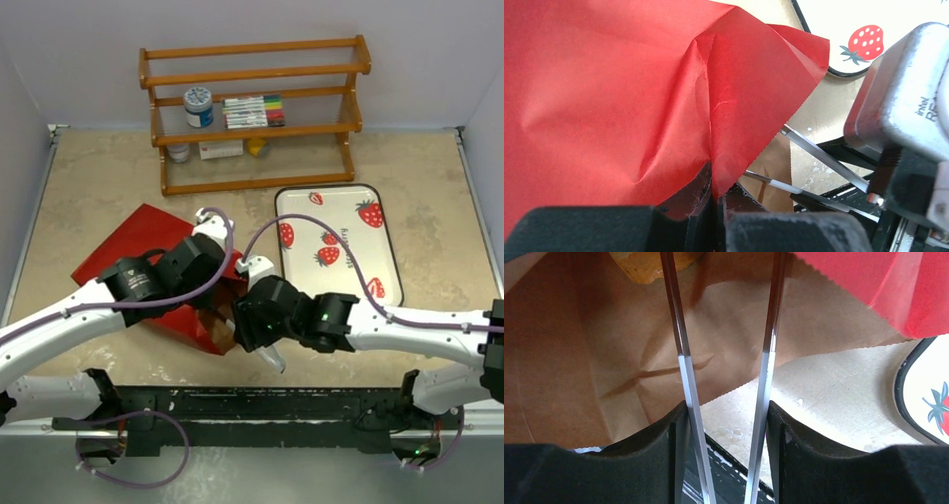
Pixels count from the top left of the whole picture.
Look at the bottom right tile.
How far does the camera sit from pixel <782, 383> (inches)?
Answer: 8.8 in
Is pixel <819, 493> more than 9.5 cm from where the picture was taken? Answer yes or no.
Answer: no
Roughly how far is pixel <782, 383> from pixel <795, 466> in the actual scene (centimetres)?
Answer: 15.3 cm
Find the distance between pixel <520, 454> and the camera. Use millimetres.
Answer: 34 mm
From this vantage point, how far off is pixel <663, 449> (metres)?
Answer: 0.084 m
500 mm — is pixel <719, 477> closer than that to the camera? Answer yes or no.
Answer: yes
